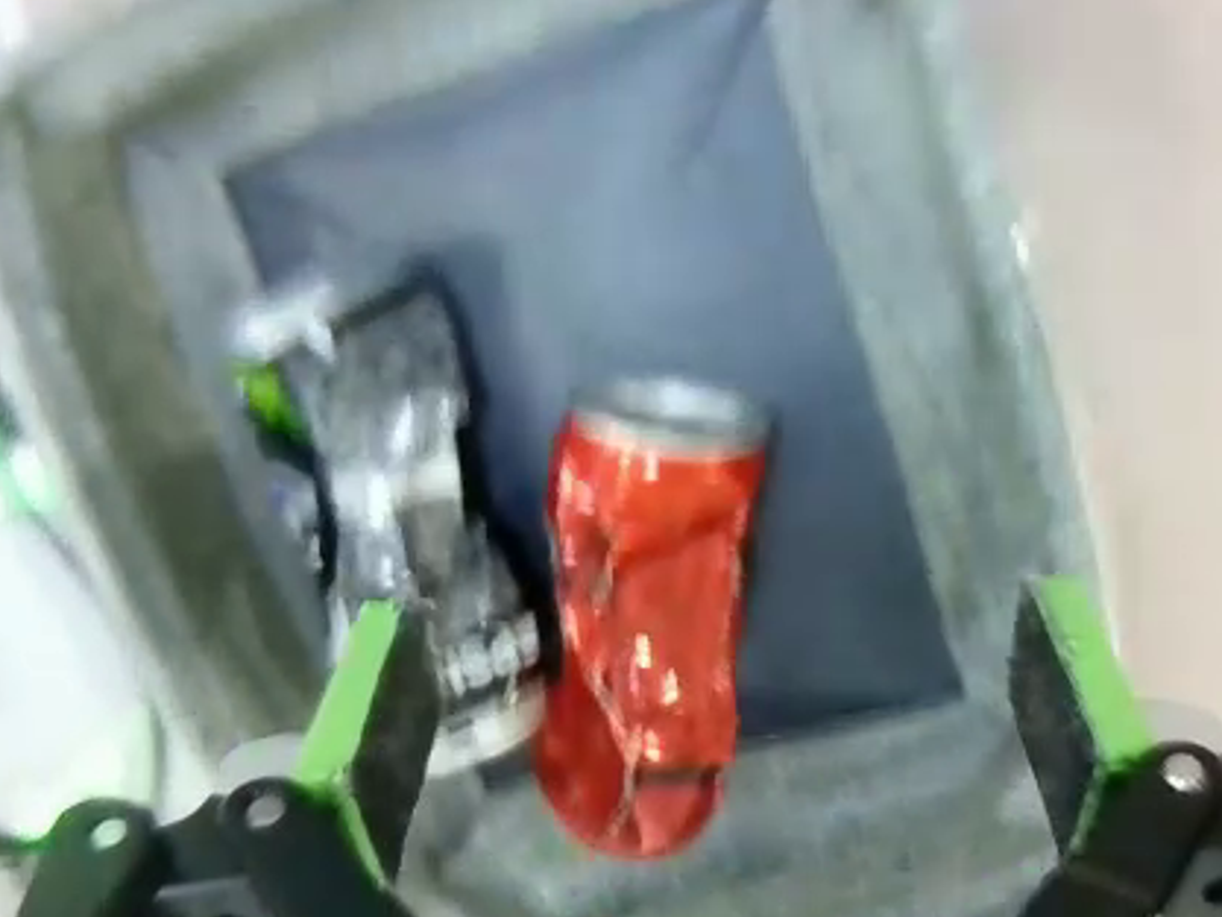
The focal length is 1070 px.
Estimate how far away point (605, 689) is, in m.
0.265
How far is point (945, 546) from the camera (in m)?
0.286
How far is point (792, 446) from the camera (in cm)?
28.7
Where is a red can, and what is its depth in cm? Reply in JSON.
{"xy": [660, 461], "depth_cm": 26.3}
